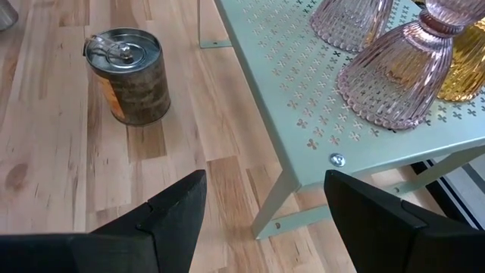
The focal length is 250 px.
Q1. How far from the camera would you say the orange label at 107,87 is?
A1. 25.8 cm

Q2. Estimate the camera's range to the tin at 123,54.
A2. 25.6 cm

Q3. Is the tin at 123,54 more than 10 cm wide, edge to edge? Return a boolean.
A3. False

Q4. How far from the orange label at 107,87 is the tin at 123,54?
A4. 3.9 cm

